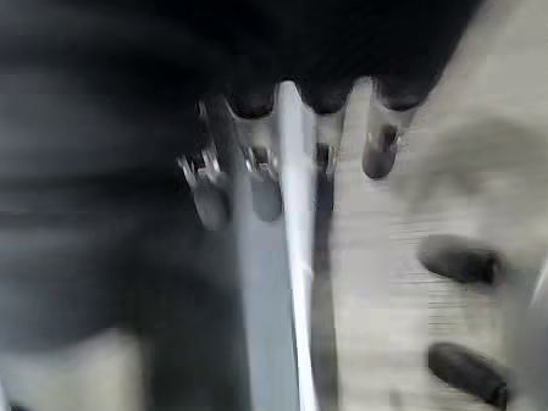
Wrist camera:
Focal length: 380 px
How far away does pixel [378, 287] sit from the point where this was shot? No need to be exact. about 64 centimetres
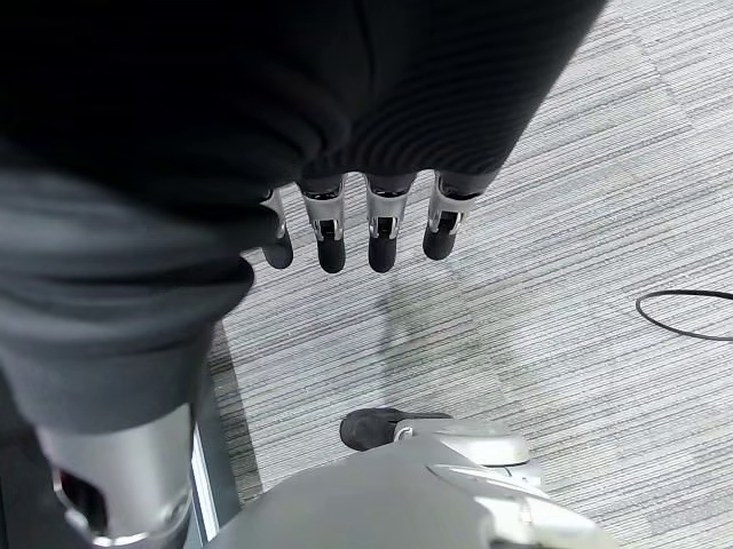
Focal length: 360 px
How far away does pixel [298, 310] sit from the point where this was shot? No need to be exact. about 61 centimetres
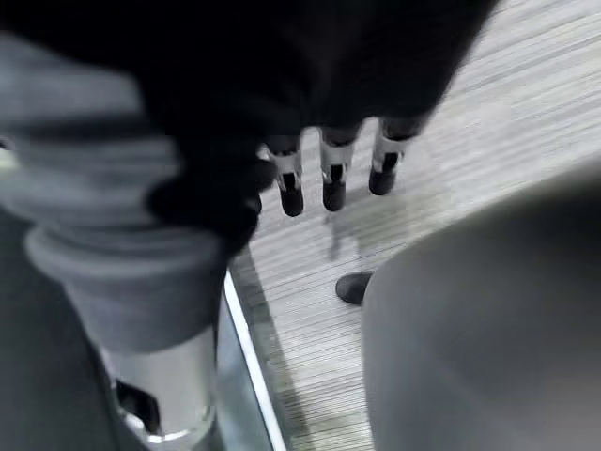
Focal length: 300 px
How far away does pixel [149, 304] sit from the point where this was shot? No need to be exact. about 7 centimetres
